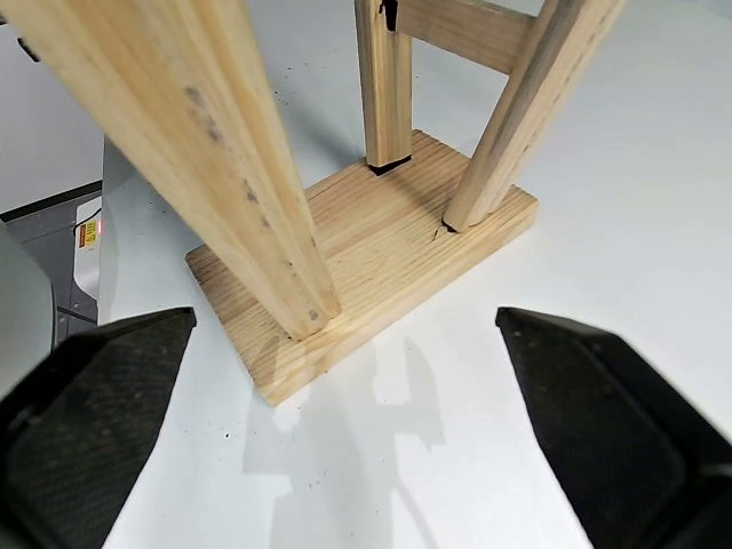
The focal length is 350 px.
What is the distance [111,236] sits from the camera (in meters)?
0.319

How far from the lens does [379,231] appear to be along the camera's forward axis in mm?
244

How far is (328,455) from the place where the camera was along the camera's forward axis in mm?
194

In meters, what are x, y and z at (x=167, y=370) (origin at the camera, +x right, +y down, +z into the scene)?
(-0.048, 0.019, 0.087)

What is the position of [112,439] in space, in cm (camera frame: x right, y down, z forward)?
(-4.7, 2.8, 6.6)

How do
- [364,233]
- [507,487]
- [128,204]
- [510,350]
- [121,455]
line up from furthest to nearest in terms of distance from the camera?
1. [128,204]
2. [364,233]
3. [507,487]
4. [510,350]
5. [121,455]

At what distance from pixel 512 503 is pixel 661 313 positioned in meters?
0.150

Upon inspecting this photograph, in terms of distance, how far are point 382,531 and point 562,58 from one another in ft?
0.759

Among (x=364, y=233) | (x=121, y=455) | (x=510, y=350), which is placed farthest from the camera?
(x=364, y=233)

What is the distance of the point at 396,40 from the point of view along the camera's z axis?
0.215m

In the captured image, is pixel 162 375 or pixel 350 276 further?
pixel 350 276

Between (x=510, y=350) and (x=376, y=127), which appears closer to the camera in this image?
(x=510, y=350)

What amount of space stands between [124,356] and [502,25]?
0.203 m

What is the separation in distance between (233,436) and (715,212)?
36.6 centimetres

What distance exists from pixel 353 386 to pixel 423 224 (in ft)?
0.391

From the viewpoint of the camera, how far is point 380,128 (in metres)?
0.253

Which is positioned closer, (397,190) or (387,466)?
(387,466)

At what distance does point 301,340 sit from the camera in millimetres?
206

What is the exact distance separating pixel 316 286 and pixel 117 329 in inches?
4.33

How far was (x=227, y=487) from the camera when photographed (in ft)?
0.617

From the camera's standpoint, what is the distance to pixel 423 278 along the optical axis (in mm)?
220

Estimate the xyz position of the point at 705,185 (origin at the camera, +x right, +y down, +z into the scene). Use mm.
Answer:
(267, -85, 265)

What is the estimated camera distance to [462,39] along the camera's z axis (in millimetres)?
182
